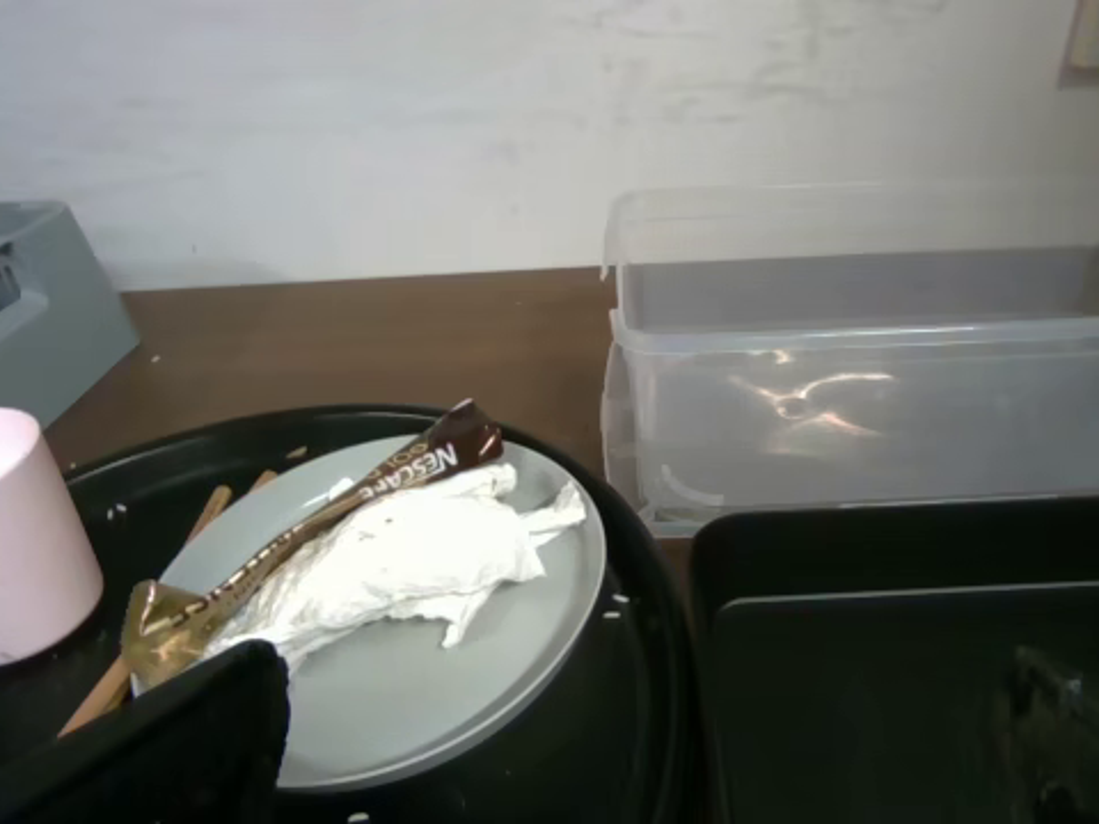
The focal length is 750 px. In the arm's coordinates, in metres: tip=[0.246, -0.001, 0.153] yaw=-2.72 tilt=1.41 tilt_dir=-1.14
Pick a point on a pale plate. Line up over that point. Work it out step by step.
Pale plate: pixel (401, 701)
Going straight down, the gripper lands: below the picture
Error right in the picture: about -0.096 m
Error up in the picture: about 0.109 m
Picture right, in the arm's axes = (cos(yaw), sin(yaw)) = (cos(-2.72), sin(-2.72)) = (-0.912, -0.409)
Picture up, in the arm's axes = (-sin(yaw), cos(yaw)) = (0.409, -0.912)
Move = error right * picture right + error up * picture up = -0.096 * (-0.912, -0.409) + 0.109 * (0.409, -0.912) = (0.132, -0.060) m
New position = tip + move = (0.246, -0.001) + (0.132, -0.060) = (0.378, -0.061) m
Distance to move = sqrt(0.132^2 + (-0.060)^2) = 0.145 m
Lined up to begin with (within 0.02 m)? 0.145 >= 0.02, so no
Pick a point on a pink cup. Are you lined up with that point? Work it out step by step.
Pink cup: pixel (5, 568)
Going straight down, the gripper lands: below the picture
Error right in the picture: about -0.242 m
Error up in the picture: about 0.135 m
Picture right, in the arm's axes = (cos(yaw), sin(yaw)) = (cos(-2.72), sin(-2.72)) = (-0.912, -0.409)
Picture up, in the arm's axes = (-sin(yaw), cos(yaw)) = (0.409, -0.912)
Move = error right * picture right + error up * picture up = -0.242 * (-0.912, -0.409) + 0.135 * (0.409, -0.912) = (0.276, -0.024) m
New position = tip + move = (0.246, -0.001) + (0.276, -0.024) = (0.522, -0.025) m
Distance to move = sqrt(0.276^2 + (-0.024)^2) = 0.277 m
Lined up (within 0.02 m)? 0.277 >= 0.02, so no
